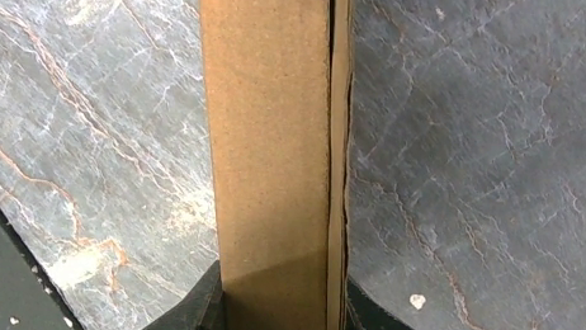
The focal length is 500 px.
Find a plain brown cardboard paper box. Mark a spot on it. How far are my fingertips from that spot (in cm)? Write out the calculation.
Where the fingertips would meet: at (276, 271), depth ≈ 14.9 cm
Plain brown cardboard paper box: at (277, 26), depth ≈ 8.9 cm
Ahead = object depth − fingertip depth = 8.9 − 14.9 = -6.0 cm
Right of the fingertips ≈ 0.1 cm
Down from the fingertips ≈ -5.1 cm
Total distance = √(ahead² + right² + down²) = √((-6.0)² + 0.1² + (-5.1)²) = 7.9 cm
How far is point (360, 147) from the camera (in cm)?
18.7
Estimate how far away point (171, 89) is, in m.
0.189
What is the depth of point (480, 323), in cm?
20.8
